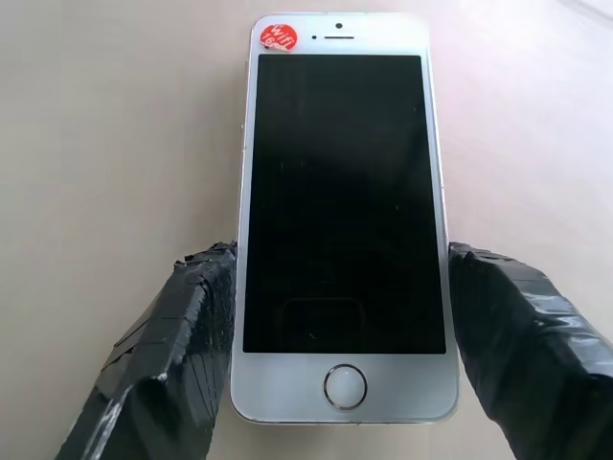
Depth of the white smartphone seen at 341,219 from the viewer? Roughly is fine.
10 centimetres
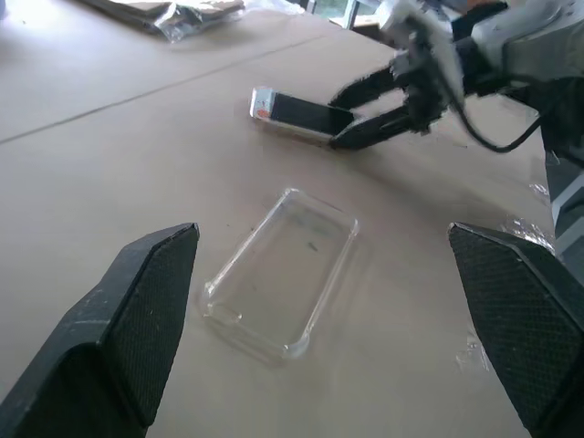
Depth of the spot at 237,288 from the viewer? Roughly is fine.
19 centimetres
